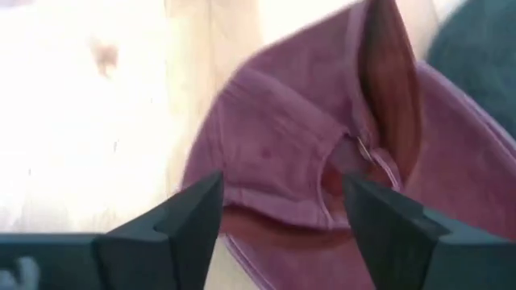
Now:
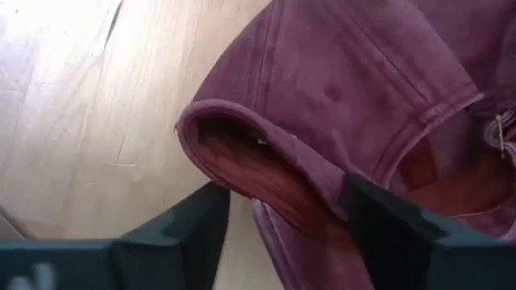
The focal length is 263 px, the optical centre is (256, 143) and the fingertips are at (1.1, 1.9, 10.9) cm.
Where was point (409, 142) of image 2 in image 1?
[317, 169]
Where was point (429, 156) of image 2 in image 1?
[336, 172]
